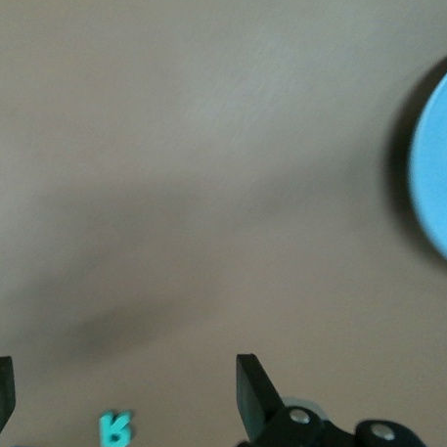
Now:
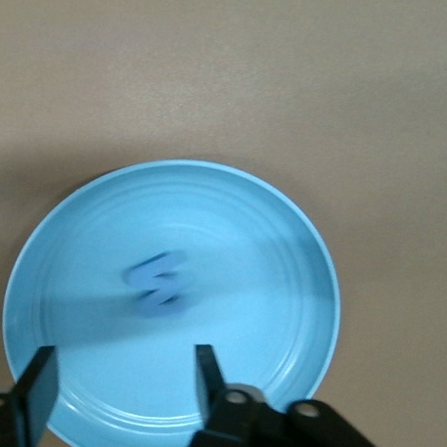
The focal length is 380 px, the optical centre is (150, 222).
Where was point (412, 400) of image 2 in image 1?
out of view
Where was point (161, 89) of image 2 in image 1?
out of view
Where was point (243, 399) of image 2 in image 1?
on the gripper
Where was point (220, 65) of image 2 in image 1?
out of view
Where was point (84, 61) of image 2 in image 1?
out of view
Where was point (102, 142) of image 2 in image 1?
[446, 28]
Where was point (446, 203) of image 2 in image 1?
out of view
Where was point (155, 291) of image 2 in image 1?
out of view
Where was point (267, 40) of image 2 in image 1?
out of view
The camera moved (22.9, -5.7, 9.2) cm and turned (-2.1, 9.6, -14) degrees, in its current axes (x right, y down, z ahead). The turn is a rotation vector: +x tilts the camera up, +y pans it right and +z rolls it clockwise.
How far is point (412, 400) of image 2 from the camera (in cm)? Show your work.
In image 1: out of view, so can't triangulate
Depth ≈ 27.0 cm
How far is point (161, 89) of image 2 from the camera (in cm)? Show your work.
In image 1: out of view, so can't triangulate
Depth ≈ 21.6 cm
